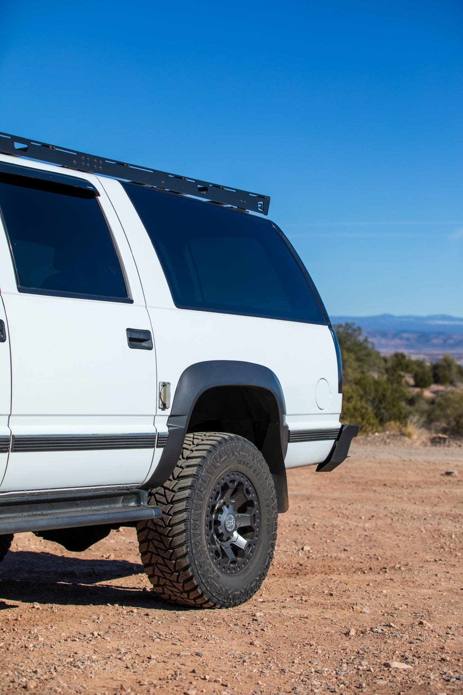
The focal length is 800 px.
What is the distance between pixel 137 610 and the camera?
4422 millimetres

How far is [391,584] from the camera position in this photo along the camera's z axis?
5.55 m

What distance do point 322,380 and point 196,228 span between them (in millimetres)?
1280

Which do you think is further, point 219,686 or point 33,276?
point 33,276

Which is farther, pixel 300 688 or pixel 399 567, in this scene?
pixel 399 567

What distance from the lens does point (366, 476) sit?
11641 mm

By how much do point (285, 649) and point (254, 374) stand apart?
1.55 m

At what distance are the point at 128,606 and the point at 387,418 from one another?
20.5 metres

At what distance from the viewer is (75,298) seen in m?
3.85

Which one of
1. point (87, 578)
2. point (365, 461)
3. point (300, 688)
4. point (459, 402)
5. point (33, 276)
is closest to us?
point (300, 688)

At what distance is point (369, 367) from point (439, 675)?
154 feet

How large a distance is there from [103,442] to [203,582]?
103 centimetres

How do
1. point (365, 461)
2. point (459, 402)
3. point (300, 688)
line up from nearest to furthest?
point (300, 688), point (365, 461), point (459, 402)

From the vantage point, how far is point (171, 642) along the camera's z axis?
378cm

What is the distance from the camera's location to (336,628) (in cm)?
416

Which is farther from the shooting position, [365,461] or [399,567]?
[365,461]

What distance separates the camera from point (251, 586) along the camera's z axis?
465 cm

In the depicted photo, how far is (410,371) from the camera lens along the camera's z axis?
216ft

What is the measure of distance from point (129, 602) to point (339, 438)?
5.82ft

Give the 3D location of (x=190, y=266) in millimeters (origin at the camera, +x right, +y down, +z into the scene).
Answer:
(-250, -491, 4887)

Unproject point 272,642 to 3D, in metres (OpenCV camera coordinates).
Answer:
(0.20, 1.41, 3.83)

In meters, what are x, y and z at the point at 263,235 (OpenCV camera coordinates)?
(0.22, -0.77, 5.55)

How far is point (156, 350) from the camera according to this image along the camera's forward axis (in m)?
4.11
